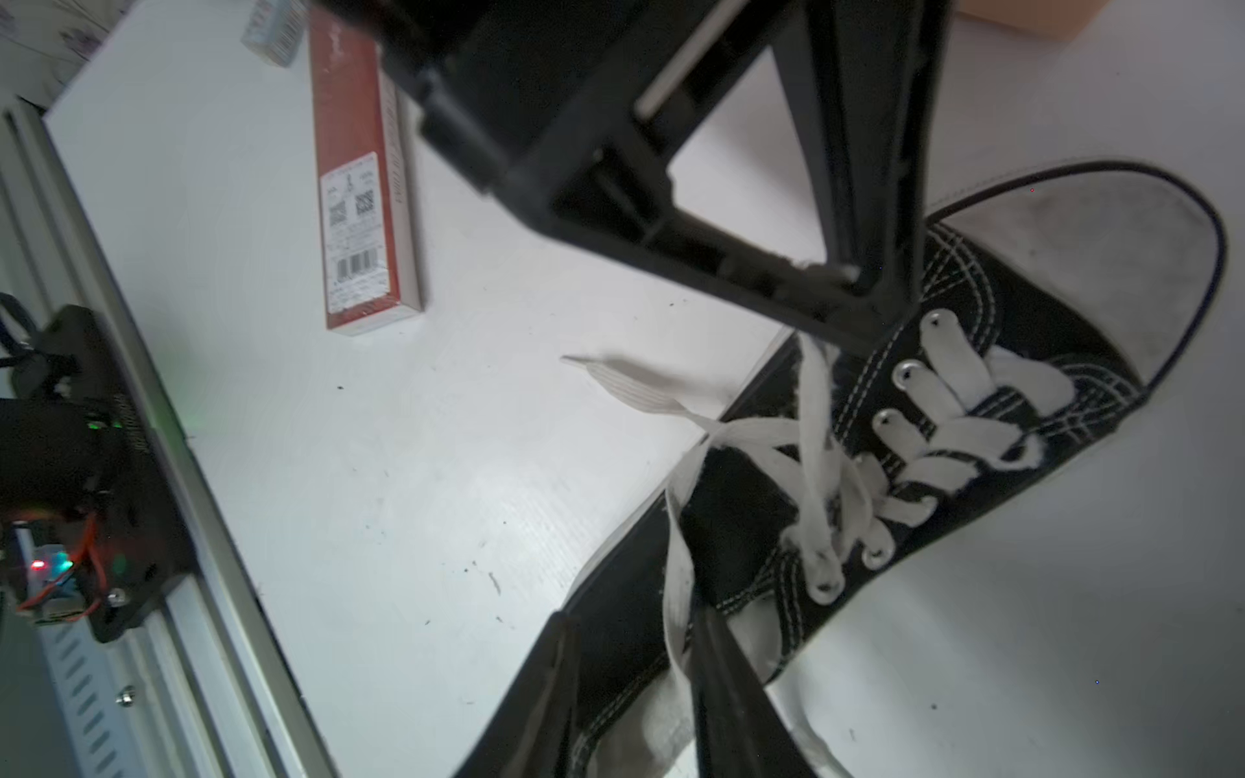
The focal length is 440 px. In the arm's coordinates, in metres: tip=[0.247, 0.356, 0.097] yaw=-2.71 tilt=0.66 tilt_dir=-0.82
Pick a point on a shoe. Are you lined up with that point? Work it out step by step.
Shoe: at (853, 458)
Spot straight below the gripper: (666, 572)
Gap right in the picture ≈ 0.061 m
Gap up in the picture ≈ 0.037 m
Picture right, in the arm's axes = (cos(yaw), sin(yaw)) = (cos(-2.71), sin(-2.71)) = (-0.908, -0.418)
Picture up, in the arm's axes = (-sin(yaw), cos(yaw)) = (0.418, -0.908)
Move = gap right · picture right + gap up · picture up = 0.061 · (-0.908, -0.418) + 0.037 · (0.418, -0.908) = (-0.040, -0.059) m
Target = tip + move = (0.247, 0.356) + (-0.040, -0.059) = (0.207, 0.297) m
Distance to move = √((-0.040)² + (-0.059)²) = 0.071 m
Lined up (within 0.02 m)? 0.071 ≥ 0.02, so no
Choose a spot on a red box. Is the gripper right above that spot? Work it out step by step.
Red box: at (365, 203)
Spot straight below the gripper: (666, 572)
Gap right in the picture ≈ -0.159 m
Gap up in the picture ≈ 0.157 m
Picture right, in the arm's axes = (cos(yaw), sin(yaw)) = (cos(-2.71), sin(-2.71)) = (-0.908, -0.418)
Picture up, in the arm's axes = (-sin(yaw), cos(yaw)) = (0.418, -0.908)
Move = gap right · picture right + gap up · picture up = -0.159 · (-0.908, -0.418) + 0.157 · (0.418, -0.908) = (0.210, -0.076) m
Target = tip + move = (0.247, 0.356) + (0.210, -0.076) = (0.457, 0.280) m
Distance to move = √(0.210² + (-0.076)²) = 0.223 m
Lined up (within 0.02 m)? 0.223 ≥ 0.02, so no
